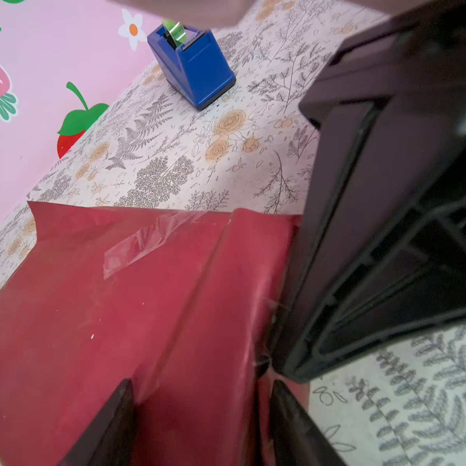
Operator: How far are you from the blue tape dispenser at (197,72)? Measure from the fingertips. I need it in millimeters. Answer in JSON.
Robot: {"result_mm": 331}
